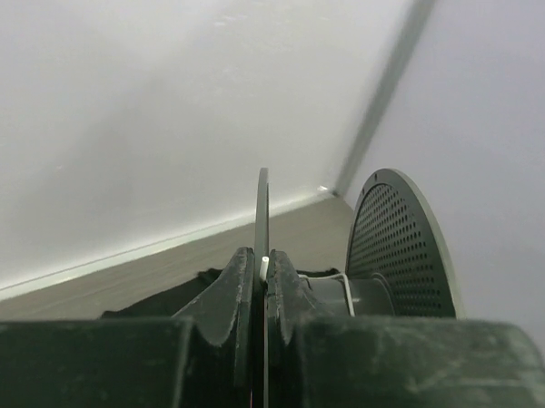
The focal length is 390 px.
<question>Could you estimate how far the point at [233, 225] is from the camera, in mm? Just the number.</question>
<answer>935</answer>
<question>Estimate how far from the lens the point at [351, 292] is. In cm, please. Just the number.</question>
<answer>18.6</answer>
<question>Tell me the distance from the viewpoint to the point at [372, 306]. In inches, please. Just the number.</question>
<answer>6.9</answer>
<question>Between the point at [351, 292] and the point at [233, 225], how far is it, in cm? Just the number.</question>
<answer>76.1</answer>
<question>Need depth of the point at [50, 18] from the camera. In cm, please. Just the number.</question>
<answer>47.5</answer>
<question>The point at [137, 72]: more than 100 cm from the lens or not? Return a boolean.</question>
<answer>false</answer>
